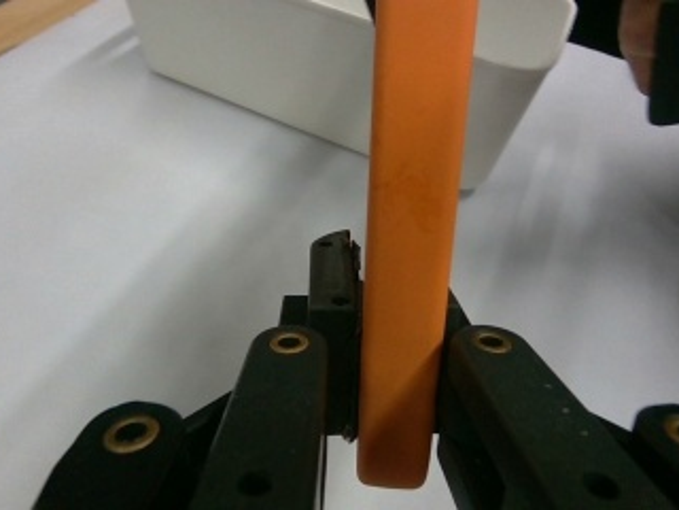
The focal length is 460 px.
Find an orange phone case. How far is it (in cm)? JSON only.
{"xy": [425, 28], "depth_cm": 6.6}
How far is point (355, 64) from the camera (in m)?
0.257
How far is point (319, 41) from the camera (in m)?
0.257
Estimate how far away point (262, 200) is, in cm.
28.4
